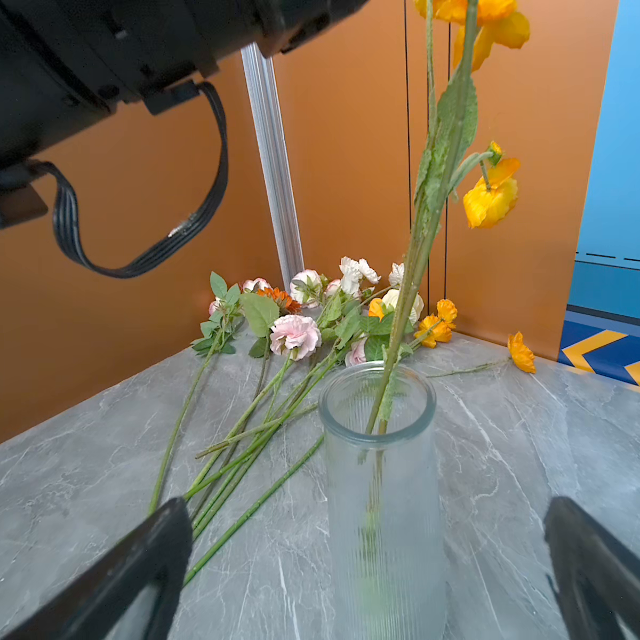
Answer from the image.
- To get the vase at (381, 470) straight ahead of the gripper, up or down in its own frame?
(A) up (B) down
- B
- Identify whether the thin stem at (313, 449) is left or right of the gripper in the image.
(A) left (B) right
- A
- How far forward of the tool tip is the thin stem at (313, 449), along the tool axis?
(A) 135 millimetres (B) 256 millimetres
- B
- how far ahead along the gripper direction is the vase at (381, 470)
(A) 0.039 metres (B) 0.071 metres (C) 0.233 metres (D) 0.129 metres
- B
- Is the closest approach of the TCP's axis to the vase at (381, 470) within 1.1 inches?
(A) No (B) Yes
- A
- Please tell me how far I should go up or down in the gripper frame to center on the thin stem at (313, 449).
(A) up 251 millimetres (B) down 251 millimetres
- B
